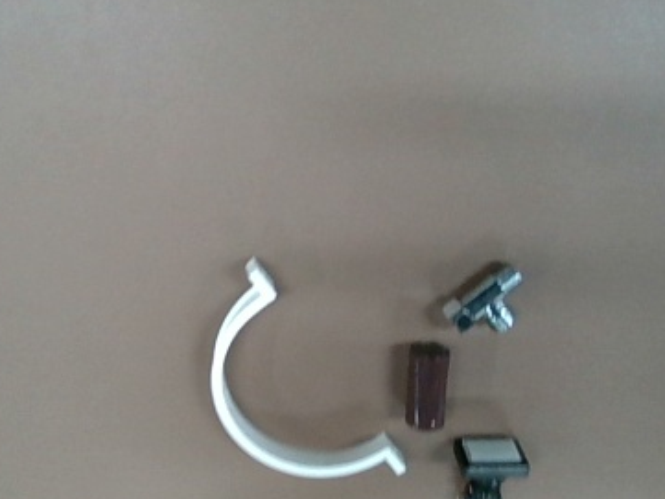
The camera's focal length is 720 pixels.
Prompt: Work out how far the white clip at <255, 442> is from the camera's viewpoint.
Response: 20.8 inches

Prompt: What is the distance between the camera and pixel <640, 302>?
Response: 21.6 inches

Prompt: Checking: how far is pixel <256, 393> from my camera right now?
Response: 21.1 inches

